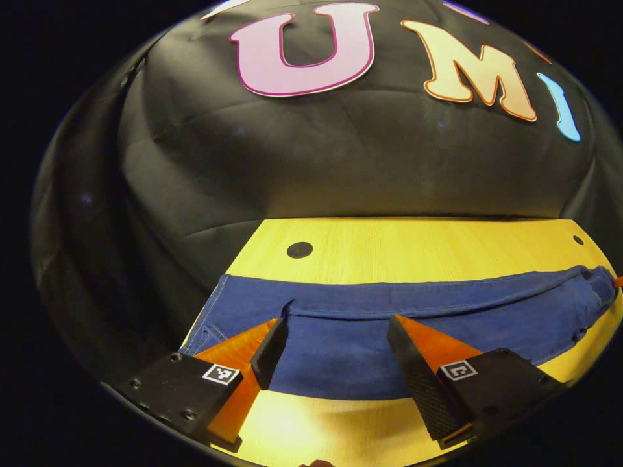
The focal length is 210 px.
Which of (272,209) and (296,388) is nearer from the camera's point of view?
(296,388)

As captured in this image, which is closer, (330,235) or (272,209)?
(330,235)

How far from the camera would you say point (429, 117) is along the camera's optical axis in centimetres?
27.5

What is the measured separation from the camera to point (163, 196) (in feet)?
1.535

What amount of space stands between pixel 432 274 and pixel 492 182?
29.0 cm

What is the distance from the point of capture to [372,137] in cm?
33.4

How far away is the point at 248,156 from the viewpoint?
0.413 meters

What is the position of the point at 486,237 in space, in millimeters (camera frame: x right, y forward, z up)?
(381, 331, -8)

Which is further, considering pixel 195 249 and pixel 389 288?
pixel 195 249

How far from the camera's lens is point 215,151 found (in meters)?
0.412

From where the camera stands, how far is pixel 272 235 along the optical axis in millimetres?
471

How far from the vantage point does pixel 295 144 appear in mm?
378

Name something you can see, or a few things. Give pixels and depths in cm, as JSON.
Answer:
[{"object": "jeans", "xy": [412, 311], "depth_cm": 22.5}]

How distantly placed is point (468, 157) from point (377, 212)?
9.98 inches

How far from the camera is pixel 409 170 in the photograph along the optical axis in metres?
0.359

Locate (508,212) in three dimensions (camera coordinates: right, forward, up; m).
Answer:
(0.498, 0.341, 0.065)

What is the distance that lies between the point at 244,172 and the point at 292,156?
0.413 ft

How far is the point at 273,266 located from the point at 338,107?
0.360 meters
